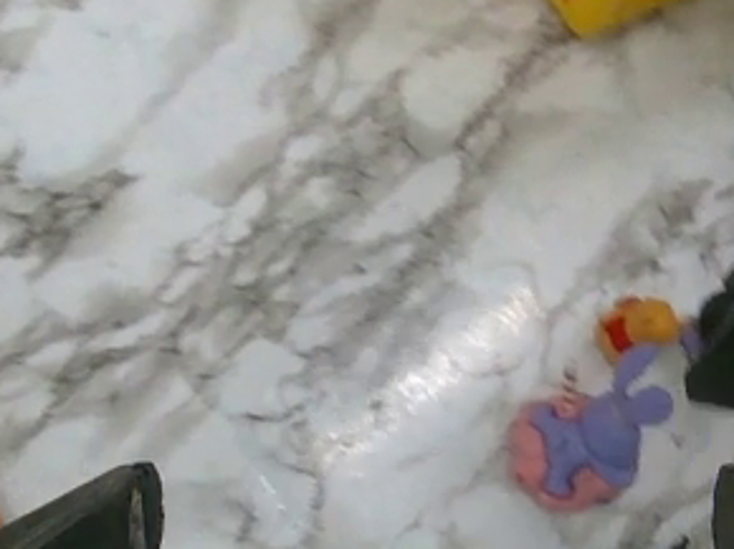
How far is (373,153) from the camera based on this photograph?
20.94 inches

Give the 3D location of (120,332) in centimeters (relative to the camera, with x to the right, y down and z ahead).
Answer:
(-11.5, 2.8, 48.0)

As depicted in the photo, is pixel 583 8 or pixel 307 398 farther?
pixel 583 8

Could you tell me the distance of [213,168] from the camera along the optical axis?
0.518m

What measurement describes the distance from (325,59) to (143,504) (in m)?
0.430

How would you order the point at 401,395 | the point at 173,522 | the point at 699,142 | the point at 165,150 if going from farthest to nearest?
the point at 699,142 → the point at 165,150 → the point at 401,395 → the point at 173,522

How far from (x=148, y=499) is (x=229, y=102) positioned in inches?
15.94

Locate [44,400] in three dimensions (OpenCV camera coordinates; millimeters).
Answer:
(-146, 58, 464)

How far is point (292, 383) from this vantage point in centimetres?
48.0

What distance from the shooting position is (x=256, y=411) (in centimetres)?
47.3

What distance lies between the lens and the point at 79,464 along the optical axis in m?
0.455

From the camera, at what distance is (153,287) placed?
49.1 cm

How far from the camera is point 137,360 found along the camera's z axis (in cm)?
47.6

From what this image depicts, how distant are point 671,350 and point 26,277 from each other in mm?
320

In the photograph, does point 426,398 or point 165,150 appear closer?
point 426,398

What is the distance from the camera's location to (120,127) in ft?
1.707

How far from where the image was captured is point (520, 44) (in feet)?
1.867

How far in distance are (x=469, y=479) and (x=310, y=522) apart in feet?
0.259

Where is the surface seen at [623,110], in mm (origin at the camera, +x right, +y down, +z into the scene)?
(146, -93, 562)

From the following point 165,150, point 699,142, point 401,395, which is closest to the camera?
point 401,395

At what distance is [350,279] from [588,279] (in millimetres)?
126

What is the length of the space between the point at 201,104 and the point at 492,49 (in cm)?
16.4

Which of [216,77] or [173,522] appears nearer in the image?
[173,522]
